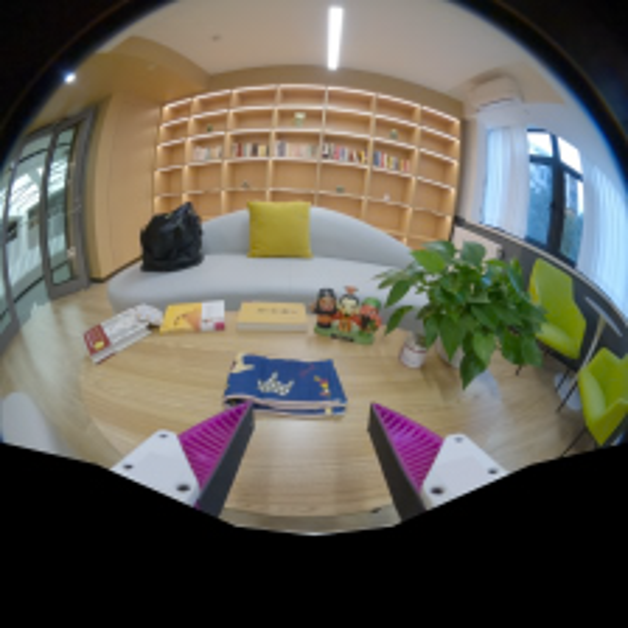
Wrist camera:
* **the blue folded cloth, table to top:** 4.1cm
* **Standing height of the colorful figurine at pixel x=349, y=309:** 12.3cm
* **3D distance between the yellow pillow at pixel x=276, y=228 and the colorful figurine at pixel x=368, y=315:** 102.0cm
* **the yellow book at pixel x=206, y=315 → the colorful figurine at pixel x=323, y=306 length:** 35.4cm
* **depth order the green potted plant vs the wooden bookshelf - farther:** The wooden bookshelf
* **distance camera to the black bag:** 108.5cm
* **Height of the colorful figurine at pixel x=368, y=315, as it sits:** 11.1cm
